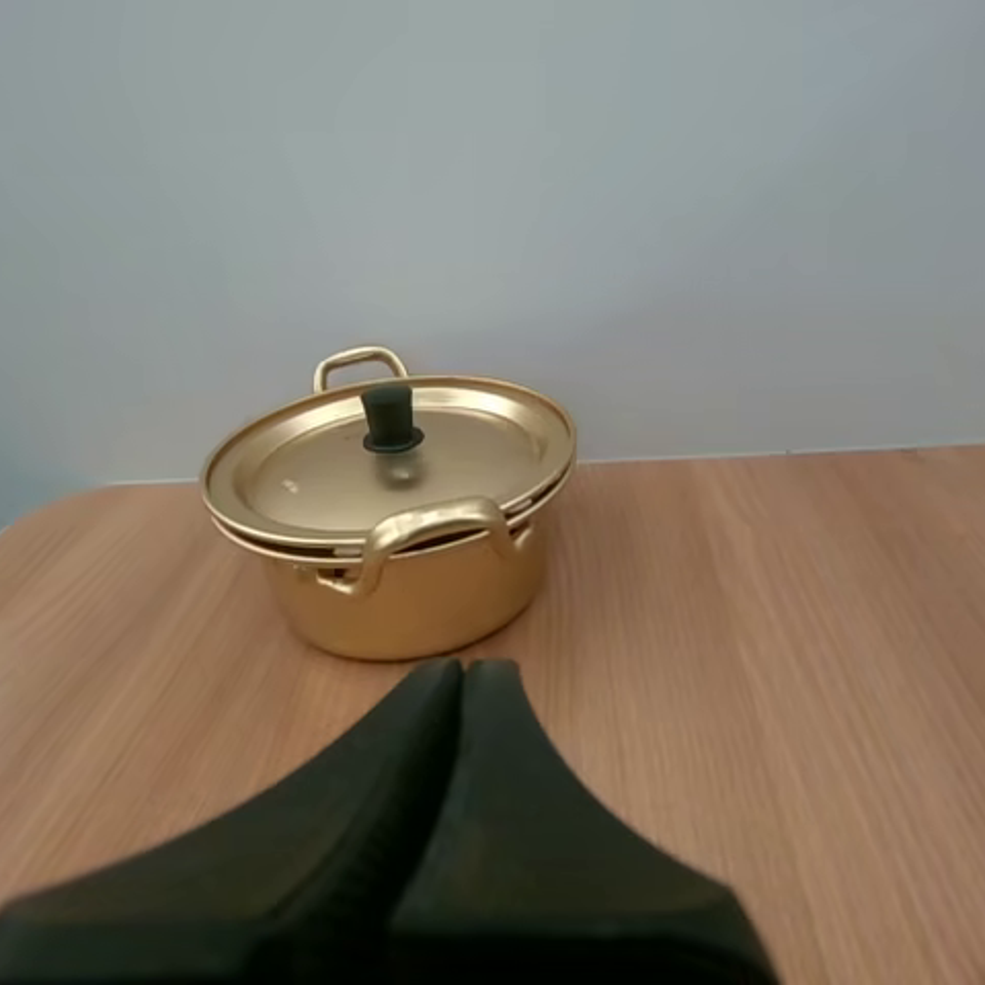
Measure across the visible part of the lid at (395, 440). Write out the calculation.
True size ≈ 16.5 cm
Opposite edges: (204, 476), (561, 410)
Size in the image = √((561 - 204)² + (476 - 410)²) = 363 px
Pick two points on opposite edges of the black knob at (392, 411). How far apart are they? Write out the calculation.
True size ≈ 3.1 cm
Opposite edges: (391, 384), (394, 452)
Size in the image = √((394 - 391)² + (452 - 384)²) = 68 px
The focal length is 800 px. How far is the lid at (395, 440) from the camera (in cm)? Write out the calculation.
Depth = focal length × true size / size in the image = 800 × 16.5 / 363 = 36.4 cm
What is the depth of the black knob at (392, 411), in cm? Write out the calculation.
Depth = focal length × true size / size in the image = 800 × 3.1 / 68 = 36.5 cm
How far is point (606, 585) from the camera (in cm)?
38.7
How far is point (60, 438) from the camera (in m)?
0.512
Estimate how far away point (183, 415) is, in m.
0.502
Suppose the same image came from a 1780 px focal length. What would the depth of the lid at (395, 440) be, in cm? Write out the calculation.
Depth = focal length × true size / size in the image = 1780 × 16.5 / 363 = 80.9 cm
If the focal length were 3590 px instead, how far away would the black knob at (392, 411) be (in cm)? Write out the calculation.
Depth = focal length × true size / size in the image = 3590 × 3.1 / 68 = 163.7 cm
